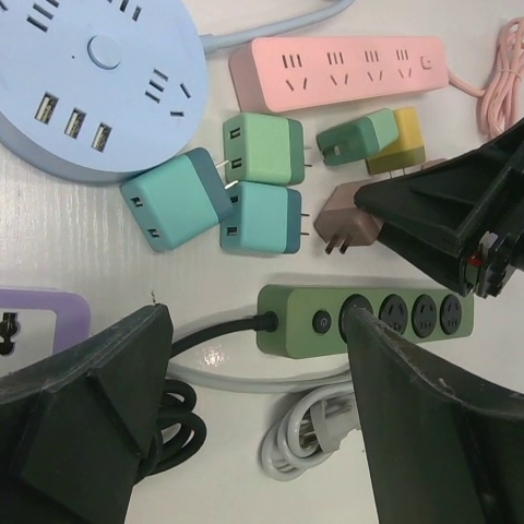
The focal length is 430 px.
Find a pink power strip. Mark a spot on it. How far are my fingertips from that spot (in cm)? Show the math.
Where the fingertips would meet: at (256, 312), depth ~ 15.0 cm
Pink power strip: at (281, 75), depth ~ 25.8 cm
Ahead = object depth - fingertip depth = 25.8 - 15.0 = 10.8 cm
Right of the fingertips ~ 1.1 cm
Down from the fingertips ~ -13.1 cm
Distance = sqrt(ahead**2 + right**2 + down**2) = sqrt(10.8**2 + 1.1**2 + (-13.1)**2) = 17.0 cm
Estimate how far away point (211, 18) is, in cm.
25.7
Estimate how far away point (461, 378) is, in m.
0.083
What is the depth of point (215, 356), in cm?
26.2
